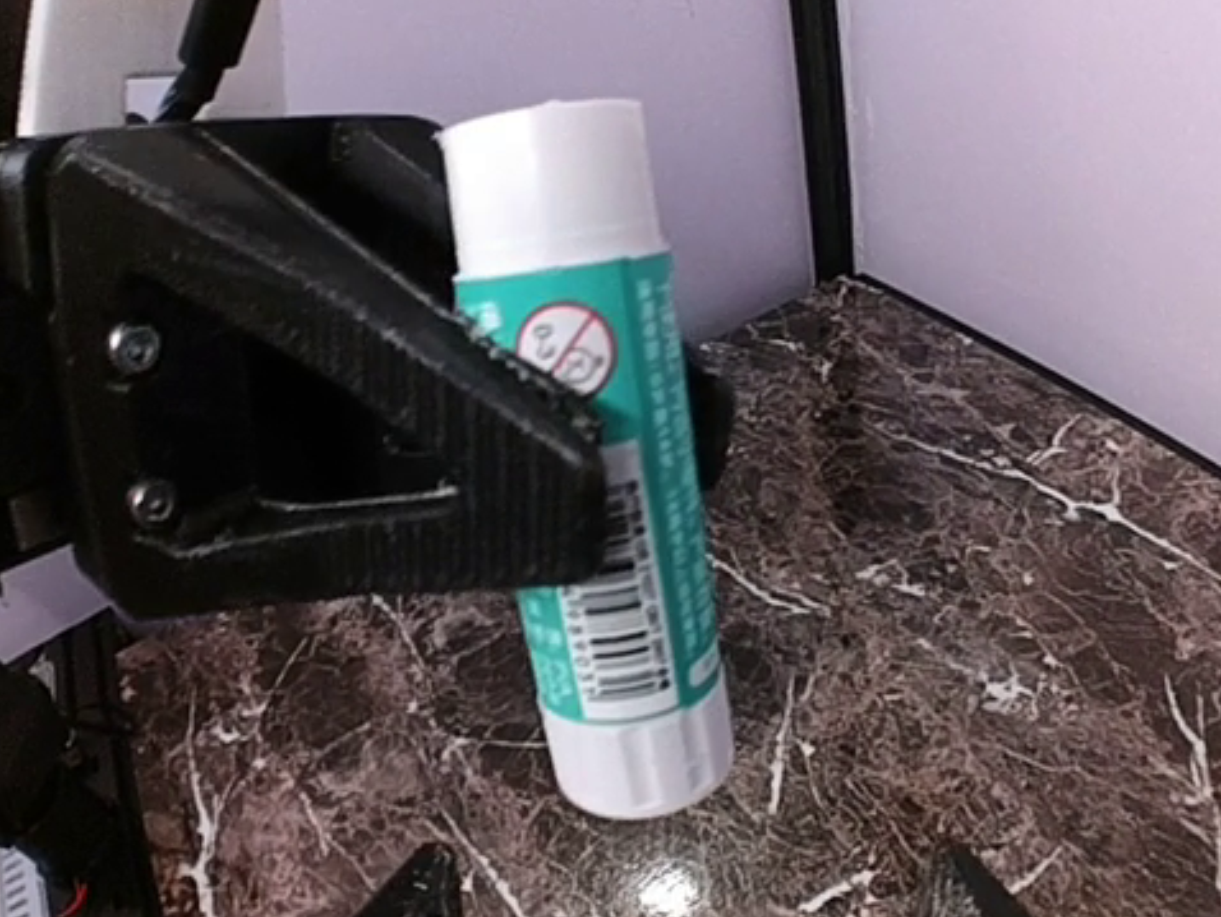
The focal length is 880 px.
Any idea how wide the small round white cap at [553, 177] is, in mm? 21 mm.
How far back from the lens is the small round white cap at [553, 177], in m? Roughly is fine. 0.08 m.
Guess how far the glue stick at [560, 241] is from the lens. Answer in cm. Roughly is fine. 8 cm.
